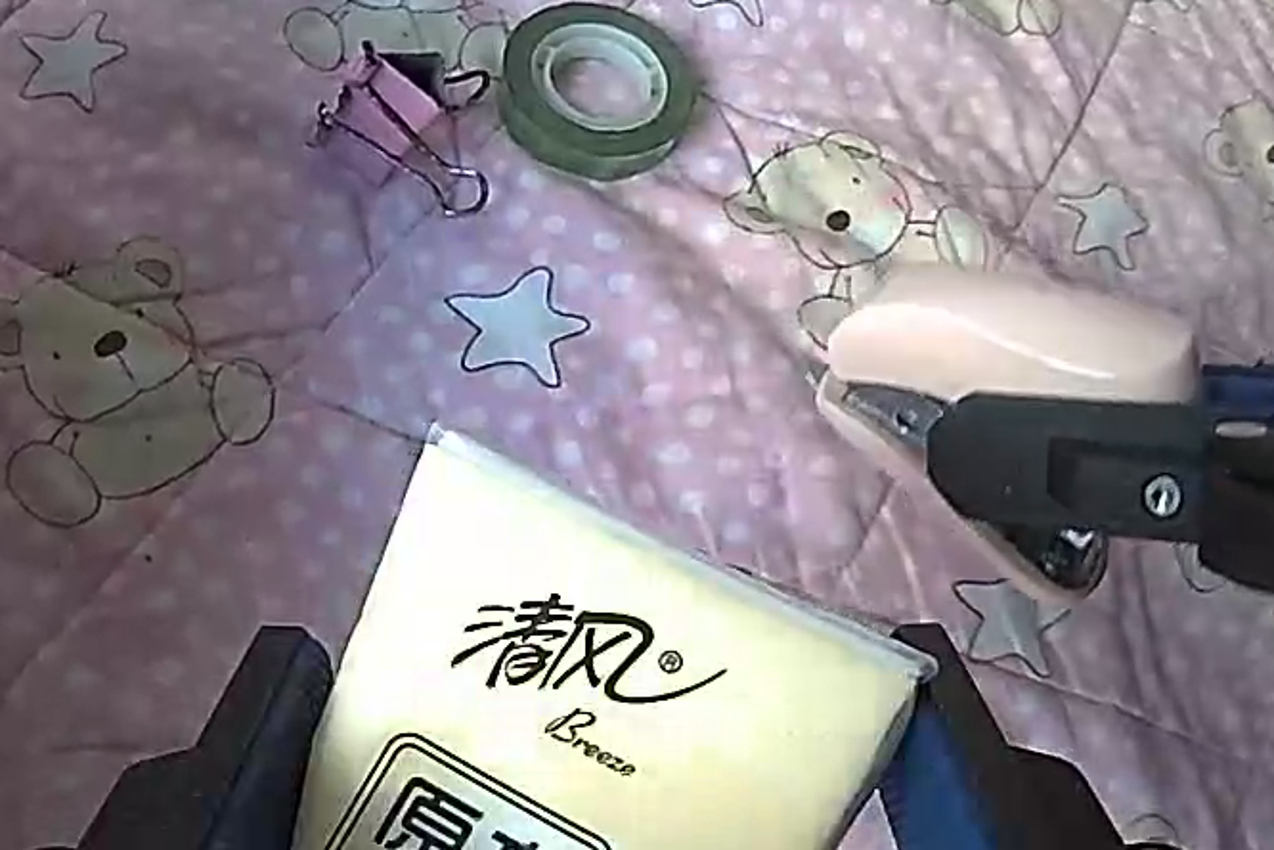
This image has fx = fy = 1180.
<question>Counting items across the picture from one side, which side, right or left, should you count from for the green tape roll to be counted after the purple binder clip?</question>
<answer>Left.</answer>
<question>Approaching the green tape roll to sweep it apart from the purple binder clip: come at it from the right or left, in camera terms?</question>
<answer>Left.</answer>
